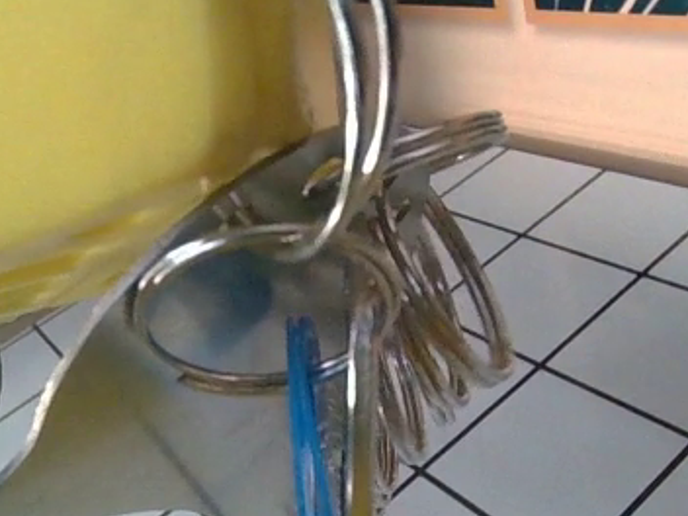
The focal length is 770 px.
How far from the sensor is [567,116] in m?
0.65

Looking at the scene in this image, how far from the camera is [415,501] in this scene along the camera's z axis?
0.40 m

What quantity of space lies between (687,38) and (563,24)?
10.1 cm

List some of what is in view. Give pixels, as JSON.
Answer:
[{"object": "keyring", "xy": [374, 30]}, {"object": "blue key", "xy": [305, 470]}]

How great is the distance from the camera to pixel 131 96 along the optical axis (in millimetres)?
46

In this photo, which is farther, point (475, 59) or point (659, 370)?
point (475, 59)

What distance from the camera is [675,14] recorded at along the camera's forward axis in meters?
0.54

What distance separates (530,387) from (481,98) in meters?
0.35

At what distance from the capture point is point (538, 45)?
639 millimetres

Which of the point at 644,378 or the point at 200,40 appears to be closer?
the point at 200,40

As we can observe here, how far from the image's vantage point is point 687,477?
36.8 cm

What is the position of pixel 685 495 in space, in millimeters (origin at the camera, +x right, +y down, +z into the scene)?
(161, 112, 360)

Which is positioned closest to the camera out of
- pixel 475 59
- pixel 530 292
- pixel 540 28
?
pixel 530 292

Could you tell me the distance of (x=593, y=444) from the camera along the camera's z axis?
400 mm

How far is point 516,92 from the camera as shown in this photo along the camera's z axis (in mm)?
684

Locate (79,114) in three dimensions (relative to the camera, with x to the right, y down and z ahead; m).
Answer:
(-0.016, -0.009, 0.047)

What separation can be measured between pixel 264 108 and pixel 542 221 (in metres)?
0.56

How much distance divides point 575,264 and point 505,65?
227 millimetres
